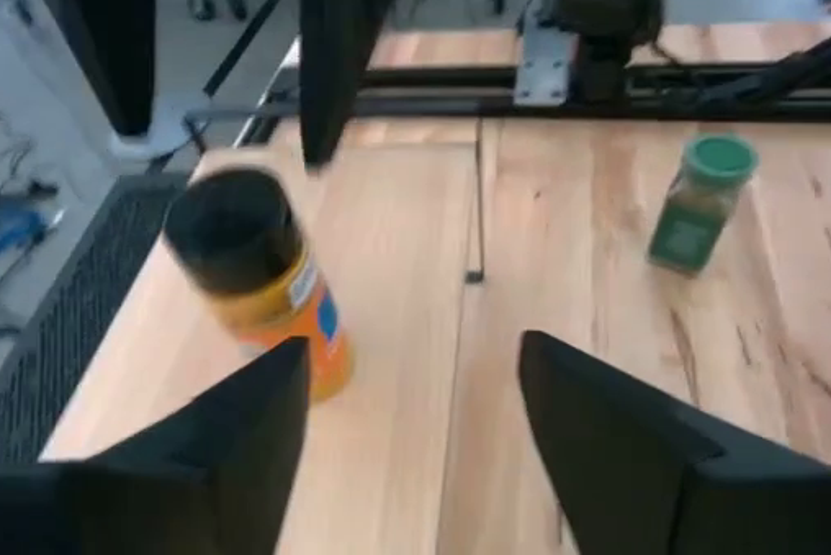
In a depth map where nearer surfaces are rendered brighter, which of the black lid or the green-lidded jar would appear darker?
The green-lidded jar
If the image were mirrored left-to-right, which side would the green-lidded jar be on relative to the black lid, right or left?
Left
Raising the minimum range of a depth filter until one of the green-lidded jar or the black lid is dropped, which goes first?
The black lid
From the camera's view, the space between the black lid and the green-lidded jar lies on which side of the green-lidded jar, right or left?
Left
